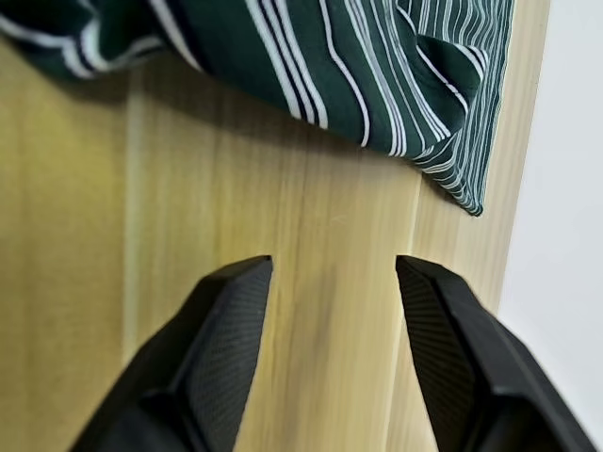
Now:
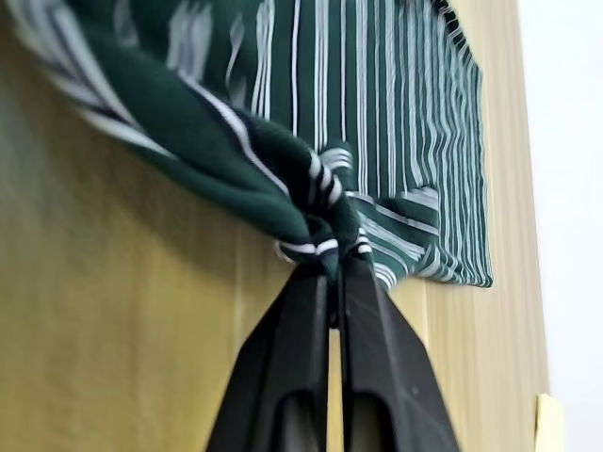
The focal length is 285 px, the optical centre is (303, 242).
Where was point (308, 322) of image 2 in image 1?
on the gripper
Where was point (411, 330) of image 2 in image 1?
on the gripper
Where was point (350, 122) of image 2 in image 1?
out of view
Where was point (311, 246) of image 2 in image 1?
moved
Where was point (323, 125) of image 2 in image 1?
out of view
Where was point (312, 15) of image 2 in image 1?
out of view
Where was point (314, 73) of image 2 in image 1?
out of view
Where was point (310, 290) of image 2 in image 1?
on the gripper
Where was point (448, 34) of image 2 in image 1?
out of view
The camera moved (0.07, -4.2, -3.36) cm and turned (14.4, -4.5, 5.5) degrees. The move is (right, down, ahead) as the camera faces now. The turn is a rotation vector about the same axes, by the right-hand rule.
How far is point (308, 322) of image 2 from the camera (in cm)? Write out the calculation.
Same point in image 1: it moves with the camera, so can't triangulate
Depth ~ 6.5 cm
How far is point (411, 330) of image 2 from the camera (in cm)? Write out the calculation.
Same point in image 1: it moves with the camera, so can't triangulate
Depth ~ 6.6 cm
